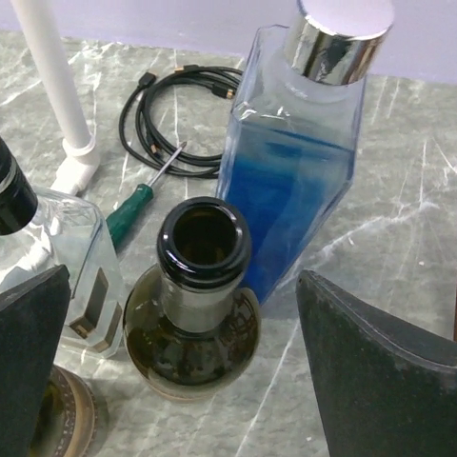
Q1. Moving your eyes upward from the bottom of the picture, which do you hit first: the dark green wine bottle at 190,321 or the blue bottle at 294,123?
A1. The dark green wine bottle

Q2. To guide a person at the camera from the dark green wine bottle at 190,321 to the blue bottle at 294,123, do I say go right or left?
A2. Right

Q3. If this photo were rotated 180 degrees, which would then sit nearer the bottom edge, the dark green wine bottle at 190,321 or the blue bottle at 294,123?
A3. The blue bottle

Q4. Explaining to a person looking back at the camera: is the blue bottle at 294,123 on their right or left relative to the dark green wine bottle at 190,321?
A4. Left

